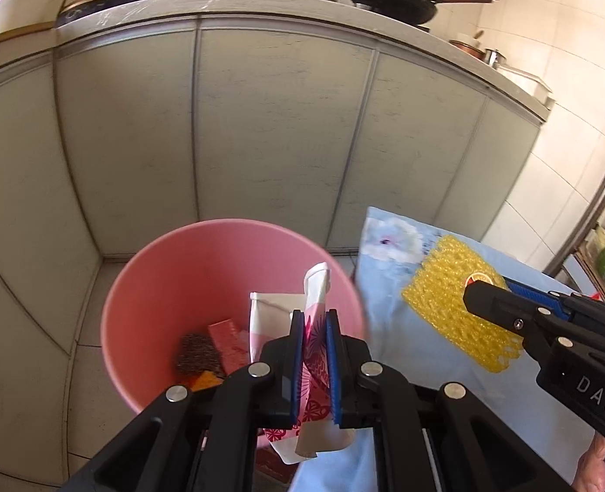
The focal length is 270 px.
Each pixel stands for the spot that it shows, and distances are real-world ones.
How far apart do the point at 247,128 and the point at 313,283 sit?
54.9 cm

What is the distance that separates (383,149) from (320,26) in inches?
14.39

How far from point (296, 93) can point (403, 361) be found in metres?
0.557

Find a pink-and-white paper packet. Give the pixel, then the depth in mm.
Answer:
(313, 347), 109 mm

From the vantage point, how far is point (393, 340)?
0.209 metres

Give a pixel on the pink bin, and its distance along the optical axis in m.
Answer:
(151, 303), 0.242 m

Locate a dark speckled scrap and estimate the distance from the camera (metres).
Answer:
(197, 352), 0.300 metres

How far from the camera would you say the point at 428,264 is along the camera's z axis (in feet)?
0.463

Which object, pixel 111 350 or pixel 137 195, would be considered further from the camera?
pixel 137 195

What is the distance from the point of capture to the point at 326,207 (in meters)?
0.773

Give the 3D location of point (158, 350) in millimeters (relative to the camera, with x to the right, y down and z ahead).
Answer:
(-161, 114, 252)

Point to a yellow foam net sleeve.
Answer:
(453, 303)

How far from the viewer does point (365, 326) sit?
0.212 metres

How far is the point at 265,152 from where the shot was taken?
620 millimetres

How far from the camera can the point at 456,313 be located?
12.2 centimetres

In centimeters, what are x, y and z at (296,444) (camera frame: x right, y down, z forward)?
(-0.4, 8.8, 9.6)

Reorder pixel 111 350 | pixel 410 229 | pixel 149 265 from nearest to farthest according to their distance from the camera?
pixel 111 350 → pixel 149 265 → pixel 410 229

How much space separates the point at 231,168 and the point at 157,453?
0.652 m

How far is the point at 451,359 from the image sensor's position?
203mm

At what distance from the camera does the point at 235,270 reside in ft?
1.034

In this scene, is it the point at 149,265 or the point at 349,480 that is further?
the point at 149,265
